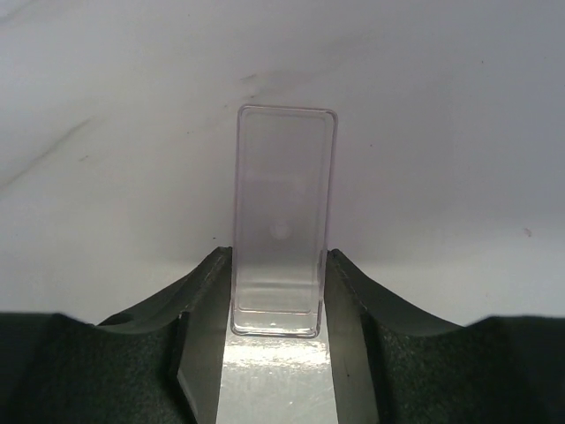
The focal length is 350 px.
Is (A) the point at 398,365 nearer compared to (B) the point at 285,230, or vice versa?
(A) the point at 398,365

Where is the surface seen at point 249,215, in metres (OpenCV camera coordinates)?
(-0.015, 0.000, 0.151)

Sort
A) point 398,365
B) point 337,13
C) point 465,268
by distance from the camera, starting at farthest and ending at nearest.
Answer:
point 465,268 → point 337,13 → point 398,365

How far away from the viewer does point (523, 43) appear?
14.1cm

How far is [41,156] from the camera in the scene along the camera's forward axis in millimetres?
144

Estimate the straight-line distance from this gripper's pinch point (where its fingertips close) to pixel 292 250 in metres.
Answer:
0.01

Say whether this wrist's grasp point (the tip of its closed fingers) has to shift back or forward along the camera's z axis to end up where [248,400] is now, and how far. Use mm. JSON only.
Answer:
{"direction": "forward", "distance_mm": 21}

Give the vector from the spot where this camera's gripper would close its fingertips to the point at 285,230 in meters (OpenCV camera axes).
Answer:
(0.006, -0.011, 0.004)

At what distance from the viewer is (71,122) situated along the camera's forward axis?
14.1 centimetres

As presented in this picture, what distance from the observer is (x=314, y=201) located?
0.495ft

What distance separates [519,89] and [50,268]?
218mm

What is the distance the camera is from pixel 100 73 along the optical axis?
0.14 m

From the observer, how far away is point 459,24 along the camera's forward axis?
13.8 cm

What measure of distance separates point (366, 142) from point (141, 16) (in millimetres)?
103

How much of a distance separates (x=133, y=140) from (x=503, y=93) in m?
0.16

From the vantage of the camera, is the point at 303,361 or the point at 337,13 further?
the point at 303,361

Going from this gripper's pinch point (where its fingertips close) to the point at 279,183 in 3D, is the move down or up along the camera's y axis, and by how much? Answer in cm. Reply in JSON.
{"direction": "up", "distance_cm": 3.1}

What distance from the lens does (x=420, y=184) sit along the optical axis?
0.496 ft

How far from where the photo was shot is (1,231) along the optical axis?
5.89 inches

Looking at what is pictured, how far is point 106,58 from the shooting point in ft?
0.45

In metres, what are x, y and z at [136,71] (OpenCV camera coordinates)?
(-0.060, -0.057, 0.138)

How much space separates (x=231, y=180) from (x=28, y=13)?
100 mm

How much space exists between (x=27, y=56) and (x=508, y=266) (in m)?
0.23

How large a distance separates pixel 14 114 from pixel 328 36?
13.1 cm

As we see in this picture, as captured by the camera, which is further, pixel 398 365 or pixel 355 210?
pixel 355 210

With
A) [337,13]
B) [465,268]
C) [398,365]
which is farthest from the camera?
[465,268]

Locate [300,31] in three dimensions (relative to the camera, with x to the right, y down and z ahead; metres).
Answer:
(0.006, -0.073, 0.137)
